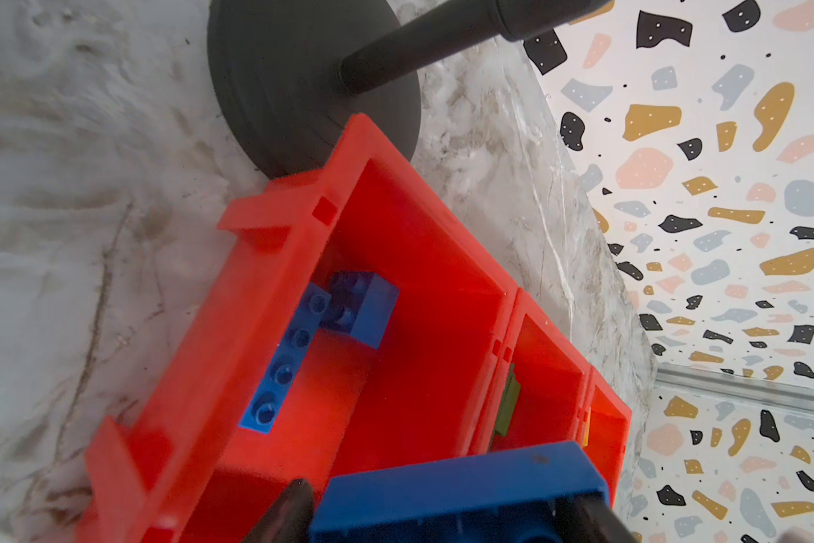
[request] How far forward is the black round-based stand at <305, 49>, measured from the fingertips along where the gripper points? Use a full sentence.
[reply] The axial distance from the jaws to the black round-based stand at <305, 49> is 0.143 m.
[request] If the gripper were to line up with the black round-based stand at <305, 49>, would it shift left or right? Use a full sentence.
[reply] Aligning the TCP with the black round-based stand at <305, 49> requires a shift to the left.
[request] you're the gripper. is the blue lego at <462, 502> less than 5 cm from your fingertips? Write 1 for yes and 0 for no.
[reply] 1
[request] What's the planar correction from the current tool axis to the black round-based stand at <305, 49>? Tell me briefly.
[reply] Shift 0.056 m to the left and 0.095 m up.
